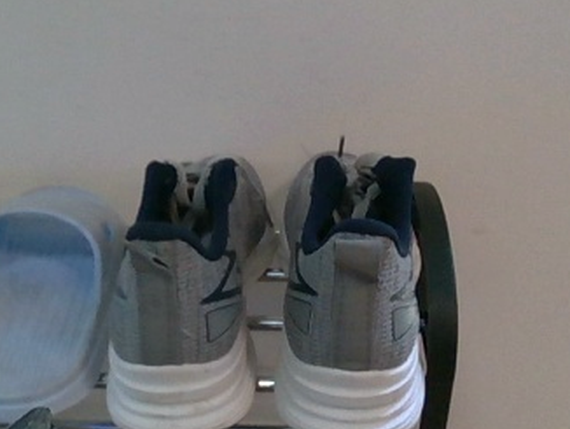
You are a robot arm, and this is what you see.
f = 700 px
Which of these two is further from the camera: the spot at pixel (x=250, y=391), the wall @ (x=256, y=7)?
the wall @ (x=256, y=7)

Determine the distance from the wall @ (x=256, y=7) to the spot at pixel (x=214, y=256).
roughly 24.2 cm

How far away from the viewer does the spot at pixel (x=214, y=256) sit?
roughly 36.7 cm

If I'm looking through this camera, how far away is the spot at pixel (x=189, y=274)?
roughly 35.9 cm

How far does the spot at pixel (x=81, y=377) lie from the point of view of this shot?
roughly 39.3 cm

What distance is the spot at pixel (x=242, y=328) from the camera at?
roughly 39.6 cm

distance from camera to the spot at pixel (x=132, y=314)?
roughly 36.9 cm

